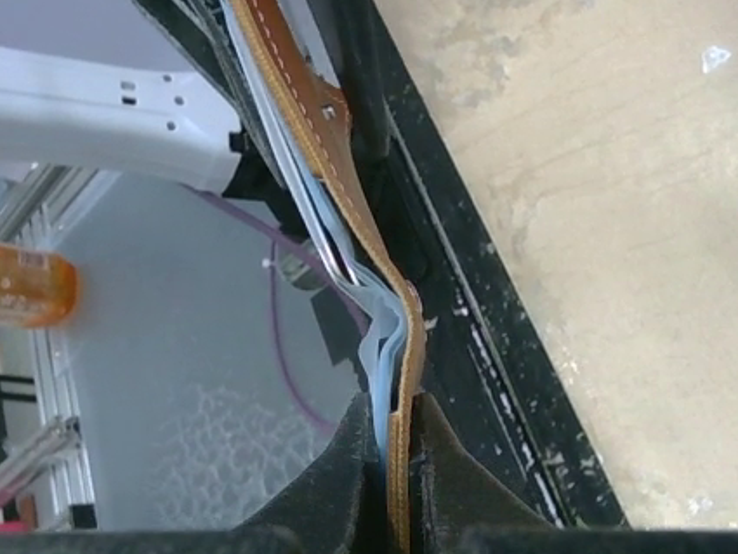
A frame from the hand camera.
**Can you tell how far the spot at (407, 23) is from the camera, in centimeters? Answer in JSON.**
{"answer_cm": 58.7}

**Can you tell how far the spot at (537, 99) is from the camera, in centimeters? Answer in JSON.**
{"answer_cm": 49.0}

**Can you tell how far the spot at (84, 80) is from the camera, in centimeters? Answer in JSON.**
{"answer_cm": 41.3}

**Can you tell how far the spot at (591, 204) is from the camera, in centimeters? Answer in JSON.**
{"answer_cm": 44.7}

